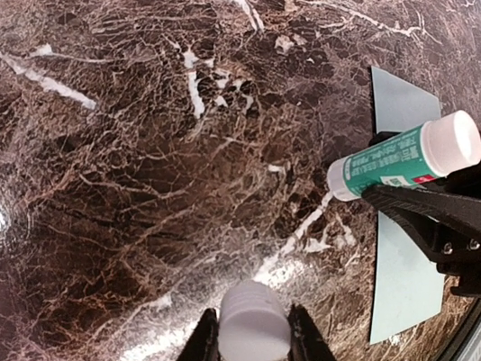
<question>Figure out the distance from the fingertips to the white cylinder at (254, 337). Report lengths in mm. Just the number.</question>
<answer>13</answer>
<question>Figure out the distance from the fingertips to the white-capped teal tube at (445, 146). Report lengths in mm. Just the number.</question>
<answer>91</answer>
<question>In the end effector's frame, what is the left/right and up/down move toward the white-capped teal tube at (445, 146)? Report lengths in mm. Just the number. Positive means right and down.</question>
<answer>(70, -50)</answer>
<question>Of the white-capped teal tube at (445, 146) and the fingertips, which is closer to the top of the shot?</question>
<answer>the white-capped teal tube at (445, 146)</answer>
